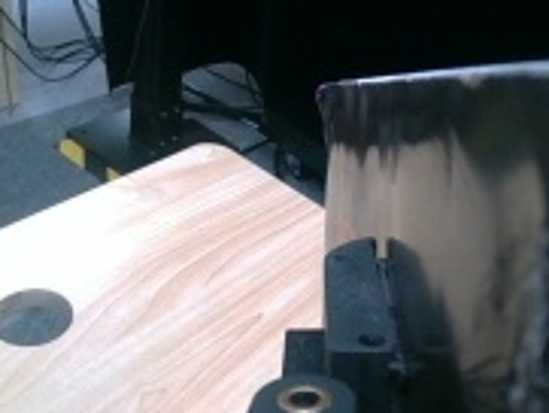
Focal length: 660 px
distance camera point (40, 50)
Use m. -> I'd estimate 1.772 metres.
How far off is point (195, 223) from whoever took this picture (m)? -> Estimated at 0.532 metres.
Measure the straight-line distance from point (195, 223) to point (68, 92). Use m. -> I get 1.412 metres.
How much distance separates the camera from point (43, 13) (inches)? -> About 70.1 inches from the camera.
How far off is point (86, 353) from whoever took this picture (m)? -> Around 0.415 metres.
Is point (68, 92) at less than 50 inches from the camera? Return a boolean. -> false
